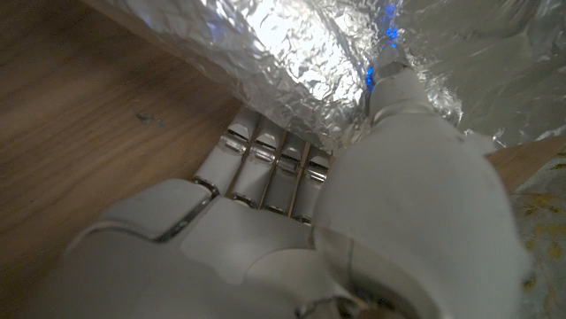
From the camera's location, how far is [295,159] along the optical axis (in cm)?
12.0

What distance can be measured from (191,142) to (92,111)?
8.6cm

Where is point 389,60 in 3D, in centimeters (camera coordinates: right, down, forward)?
(4.9, -4.6, 9.4)

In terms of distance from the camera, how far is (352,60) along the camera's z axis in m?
0.092

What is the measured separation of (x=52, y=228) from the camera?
0.195 m

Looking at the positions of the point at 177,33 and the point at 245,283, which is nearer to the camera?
the point at 245,283

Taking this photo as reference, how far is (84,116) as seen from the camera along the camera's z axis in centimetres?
18.0

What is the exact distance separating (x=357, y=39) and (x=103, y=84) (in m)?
0.217

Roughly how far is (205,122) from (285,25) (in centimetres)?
15.1

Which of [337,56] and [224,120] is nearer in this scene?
[337,56]

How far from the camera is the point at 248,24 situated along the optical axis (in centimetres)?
7.9

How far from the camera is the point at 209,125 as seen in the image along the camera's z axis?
0.208m

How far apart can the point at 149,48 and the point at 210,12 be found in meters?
0.150

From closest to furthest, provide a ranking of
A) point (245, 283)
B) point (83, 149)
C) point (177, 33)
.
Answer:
point (245, 283) → point (177, 33) → point (83, 149)

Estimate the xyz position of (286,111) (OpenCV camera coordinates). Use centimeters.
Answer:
(0.0, -2.5, 9.7)

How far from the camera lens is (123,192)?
204 mm

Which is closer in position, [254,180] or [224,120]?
[254,180]

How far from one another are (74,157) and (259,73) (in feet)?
0.703

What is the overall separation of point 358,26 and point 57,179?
0.277 metres

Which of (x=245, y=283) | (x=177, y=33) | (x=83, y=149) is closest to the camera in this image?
(x=245, y=283)

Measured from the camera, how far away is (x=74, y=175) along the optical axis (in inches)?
7.45

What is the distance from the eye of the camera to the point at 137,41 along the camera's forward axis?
0.178 meters

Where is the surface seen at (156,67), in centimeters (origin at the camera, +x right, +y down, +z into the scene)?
(-12.3, -8.6, 18.6)
